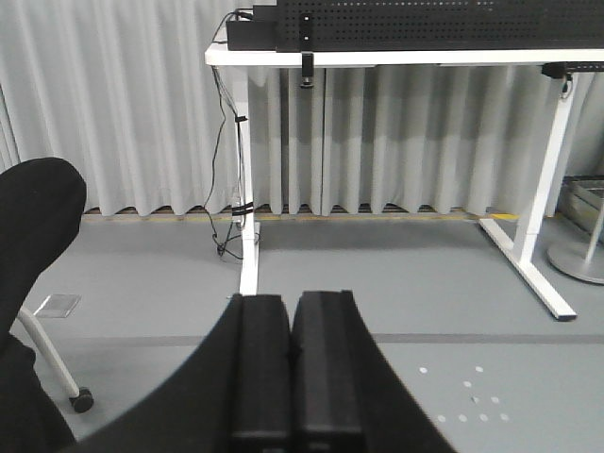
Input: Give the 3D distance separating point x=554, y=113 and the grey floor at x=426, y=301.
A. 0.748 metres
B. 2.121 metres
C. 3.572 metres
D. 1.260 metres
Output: A
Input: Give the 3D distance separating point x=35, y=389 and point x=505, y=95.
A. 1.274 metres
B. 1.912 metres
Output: B
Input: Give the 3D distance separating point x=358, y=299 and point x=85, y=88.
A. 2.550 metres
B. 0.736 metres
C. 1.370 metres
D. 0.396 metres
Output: C
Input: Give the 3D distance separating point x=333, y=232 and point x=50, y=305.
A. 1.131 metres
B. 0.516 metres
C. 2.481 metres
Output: A
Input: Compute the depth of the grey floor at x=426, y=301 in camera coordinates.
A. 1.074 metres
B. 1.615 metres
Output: B
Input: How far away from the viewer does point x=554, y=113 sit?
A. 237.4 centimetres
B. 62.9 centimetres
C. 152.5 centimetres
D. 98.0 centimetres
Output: C
